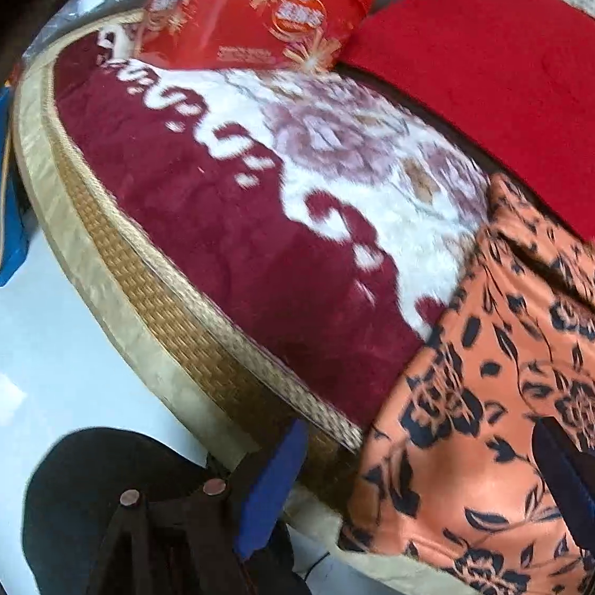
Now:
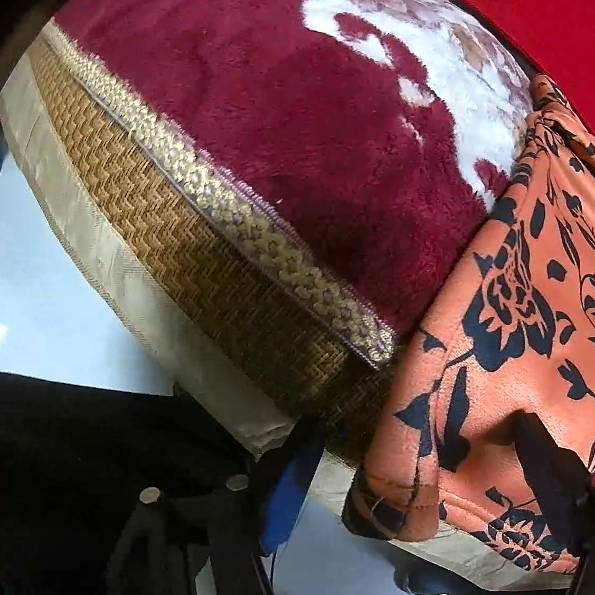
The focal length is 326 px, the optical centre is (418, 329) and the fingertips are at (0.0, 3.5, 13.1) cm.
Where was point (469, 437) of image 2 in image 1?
[419, 492]
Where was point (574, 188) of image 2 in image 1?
[517, 289]
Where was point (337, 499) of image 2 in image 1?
[332, 537]
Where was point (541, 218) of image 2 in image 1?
[476, 329]
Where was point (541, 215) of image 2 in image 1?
[476, 327]
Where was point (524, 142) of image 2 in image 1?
[469, 260]
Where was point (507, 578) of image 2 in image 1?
out of view
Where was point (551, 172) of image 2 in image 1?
[492, 283]
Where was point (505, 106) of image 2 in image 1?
[452, 230]
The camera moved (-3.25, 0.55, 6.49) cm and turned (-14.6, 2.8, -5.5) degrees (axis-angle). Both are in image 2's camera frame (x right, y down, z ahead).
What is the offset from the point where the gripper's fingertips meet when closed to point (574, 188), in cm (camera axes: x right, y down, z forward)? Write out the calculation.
Match in image 1: (517, 289)
Lens distortion: too large to triangulate
Estimated depth ~ 20.0 cm
Right of the camera ~ 11.3 cm
Down from the camera ~ -10.2 cm
Offset = (right, down, depth) - fingertips = (11.3, -10.2, 20.0) - (0.0, 3.5, 13.1) = (11.3, -13.7, 6.9) cm
Would the fingertips close on that exact spot? no
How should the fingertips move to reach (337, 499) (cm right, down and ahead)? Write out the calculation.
Match in image 1: (332, 537)
Lens distortion: too large to triangulate
Estimated depth ~ 14.8 cm
Right of the camera ~ -4.2 cm
Down from the camera ~ 8.7 cm
Offset = (right, down, depth) - fingertips = (-4.2, 8.7, 14.8) - (0.0, 3.5, 13.1) = (-4.2, 5.2, 1.7) cm
Would the fingertips close on that exact spot? no
